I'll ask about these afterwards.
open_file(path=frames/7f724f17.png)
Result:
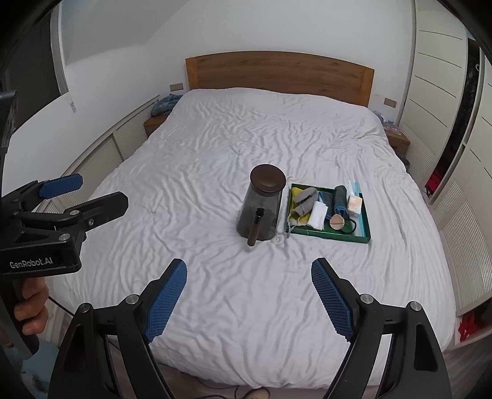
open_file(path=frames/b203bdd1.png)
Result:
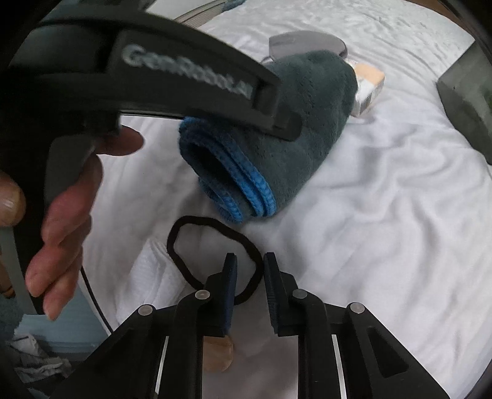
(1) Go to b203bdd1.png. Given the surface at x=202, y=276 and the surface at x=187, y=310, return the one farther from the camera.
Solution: the surface at x=202, y=276
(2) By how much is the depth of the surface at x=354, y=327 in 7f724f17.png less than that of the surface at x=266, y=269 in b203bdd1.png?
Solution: 36mm
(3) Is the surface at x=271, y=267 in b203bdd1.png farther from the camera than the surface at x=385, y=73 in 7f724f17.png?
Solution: no
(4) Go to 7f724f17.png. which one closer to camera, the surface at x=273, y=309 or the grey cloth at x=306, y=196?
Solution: the surface at x=273, y=309
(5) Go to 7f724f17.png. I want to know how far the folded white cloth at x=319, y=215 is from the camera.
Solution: 575mm
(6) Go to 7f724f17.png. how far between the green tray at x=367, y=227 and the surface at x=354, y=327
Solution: 597mm
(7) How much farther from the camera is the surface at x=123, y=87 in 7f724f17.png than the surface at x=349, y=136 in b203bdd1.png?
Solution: 1041mm
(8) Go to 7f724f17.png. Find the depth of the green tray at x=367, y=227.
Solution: 547mm
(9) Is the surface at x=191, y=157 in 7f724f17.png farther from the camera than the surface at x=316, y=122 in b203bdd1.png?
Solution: yes
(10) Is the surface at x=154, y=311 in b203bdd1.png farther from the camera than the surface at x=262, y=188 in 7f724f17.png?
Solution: no
